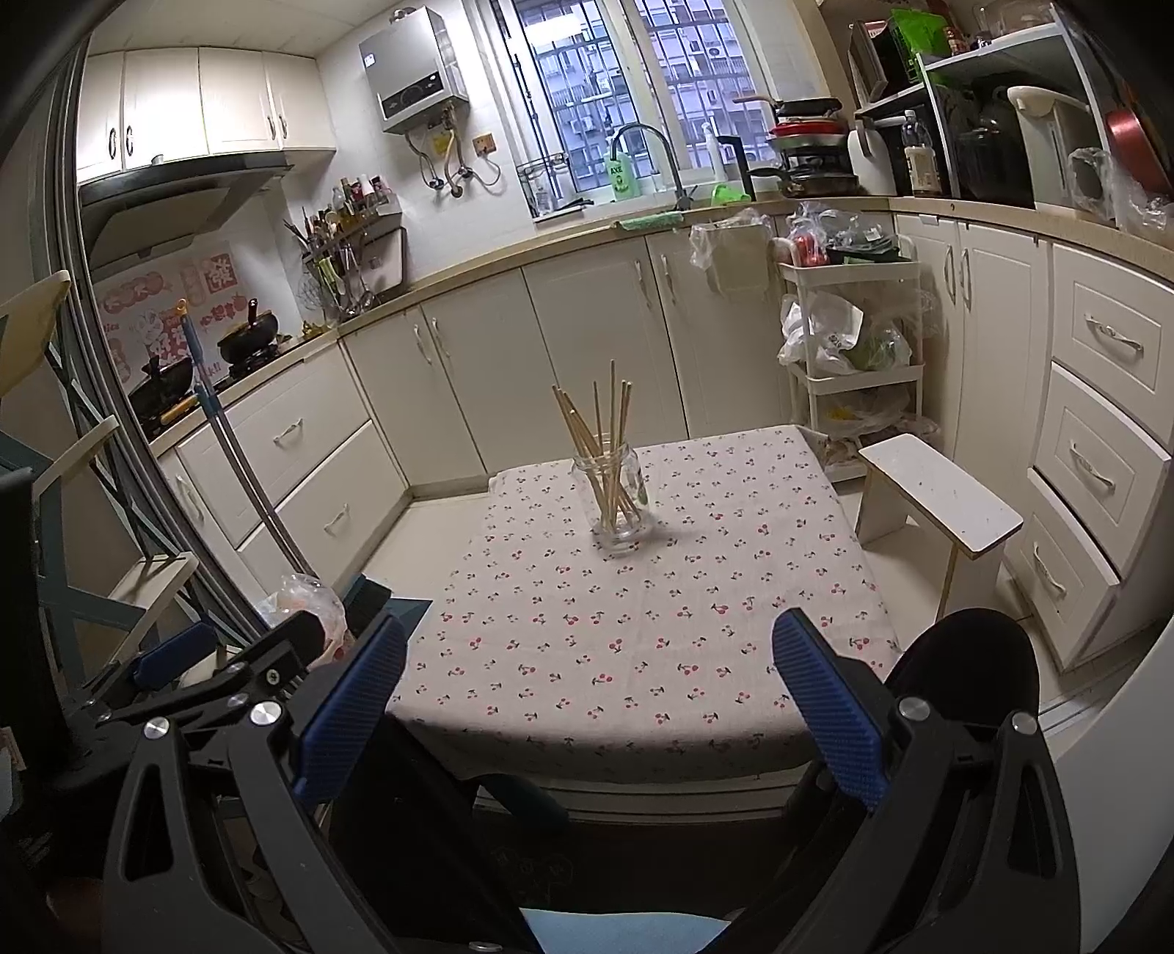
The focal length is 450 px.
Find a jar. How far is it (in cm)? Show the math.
Pixel: (609, 481)
Edge pixels: (579, 498), (643, 481)
Apparent size = sqrt((643 - 579)**2 + (498 - 481)**2) = 66 px
Actual size ~ 8.2 cm
Depth = focal length * actual size / apparent size = 450 * 8.2 / 66 = 55.9 cm
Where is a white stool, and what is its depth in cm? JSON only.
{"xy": [907, 475], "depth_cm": 73.6}
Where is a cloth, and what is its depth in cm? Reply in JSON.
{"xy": [560, 657], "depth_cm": 43.0}
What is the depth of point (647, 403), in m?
1.39
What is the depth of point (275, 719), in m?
0.06
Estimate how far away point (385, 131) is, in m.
1.25
